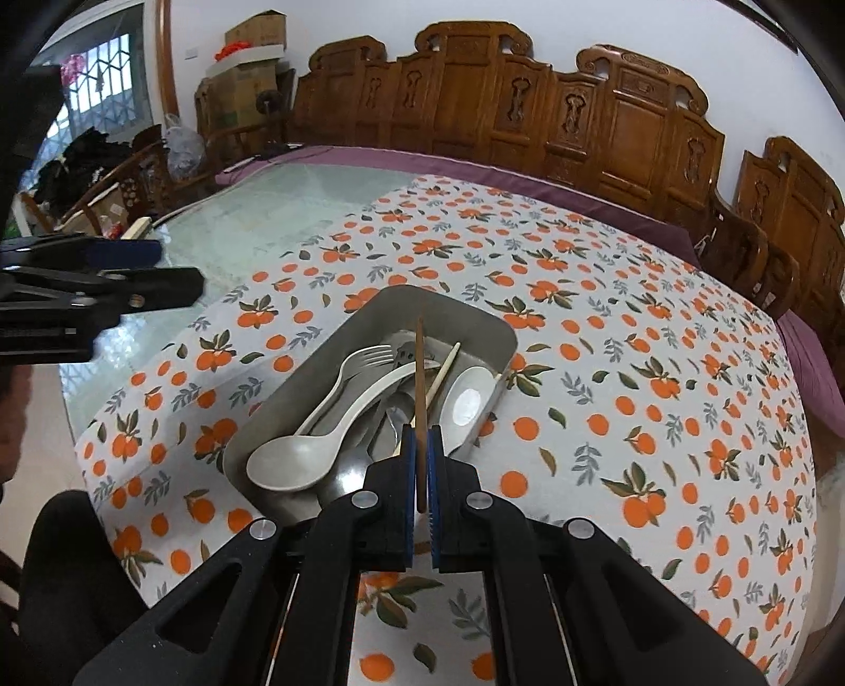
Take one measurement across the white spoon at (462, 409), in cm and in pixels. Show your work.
True size ≈ 2.7 cm
Edges: (444, 399), (477, 418)
Apparent size = √((477 − 444)² + (418 − 399)²) = 38 px
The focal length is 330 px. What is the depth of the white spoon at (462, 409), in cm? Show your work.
Distance from the camera = focal length × true size ÷ apparent size = 330 × 2.7 ÷ 38 = 23.4 cm
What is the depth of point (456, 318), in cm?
27.3
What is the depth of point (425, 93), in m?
1.072
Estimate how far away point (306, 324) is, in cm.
32.1
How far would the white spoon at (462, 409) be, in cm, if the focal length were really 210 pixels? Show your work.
Distance from the camera = focal length × true size ÷ apparent size = 210 × 2.7 ÷ 38 = 14.9 cm
